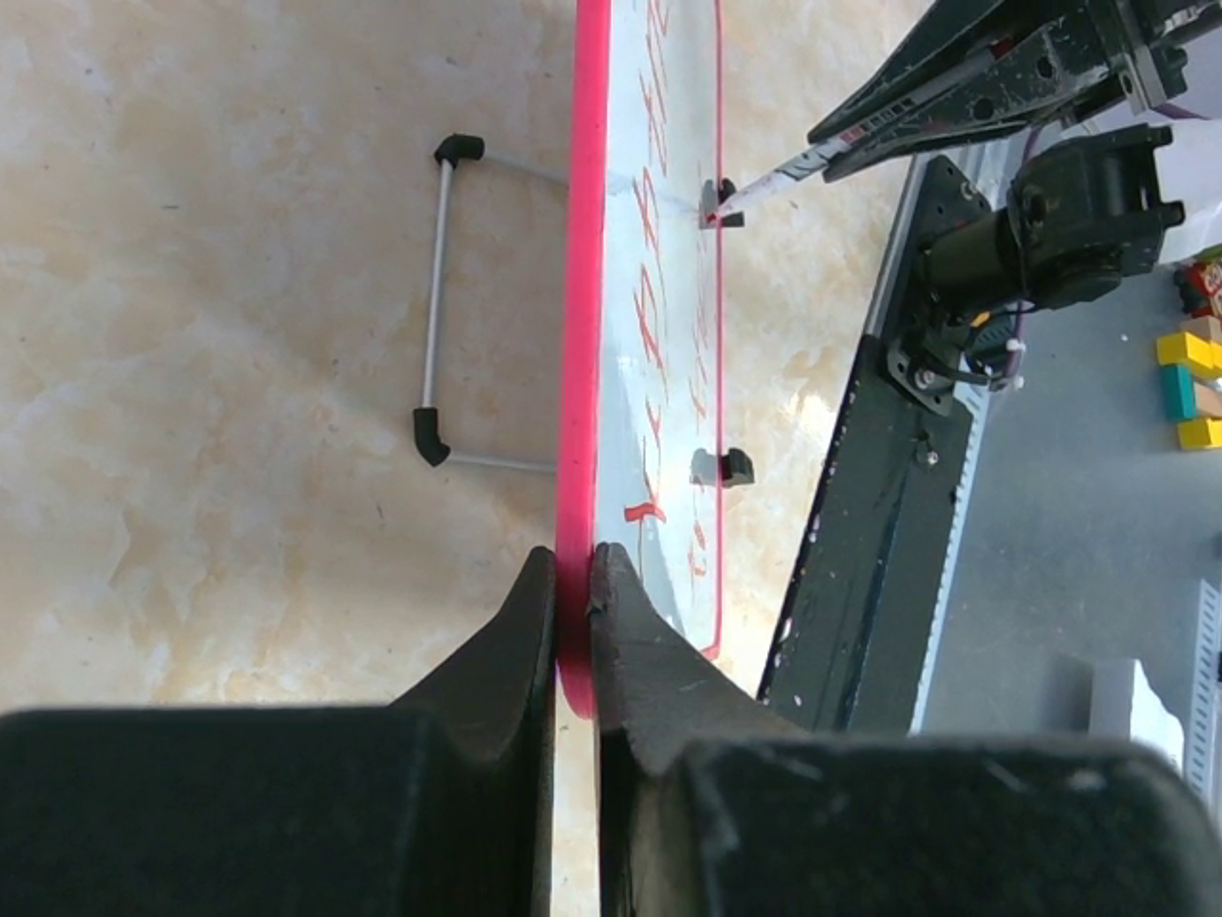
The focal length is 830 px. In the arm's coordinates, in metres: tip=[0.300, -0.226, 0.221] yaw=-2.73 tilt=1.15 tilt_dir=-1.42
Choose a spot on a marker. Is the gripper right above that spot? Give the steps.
Marker: at (810, 163)
Going straight down, the gripper lands at: (311, 604)
Error right in the image ≈ 0.168 m
Error up in the image ≈ 0.184 m
Image right, in the arm's axes = (cos(yaw), sin(yaw)) = (cos(-2.73), sin(-2.73)) = (-0.916, -0.400)
Image up, in the arm's axes = (-sin(yaw), cos(yaw)) = (0.400, -0.916)
Move = error right × image right + error up × image up = 0.168 × (-0.916, -0.400) + 0.184 × (0.400, -0.916) = (-0.080, -0.236) m
Target = tip + move = (0.300, -0.226) + (-0.080, -0.236) = (0.220, -0.462) m
Distance to move = √((-0.080)² + (-0.236)²) = 0.249 m
Lined up (within 0.02 m)? 0.249 ≥ 0.02, so no
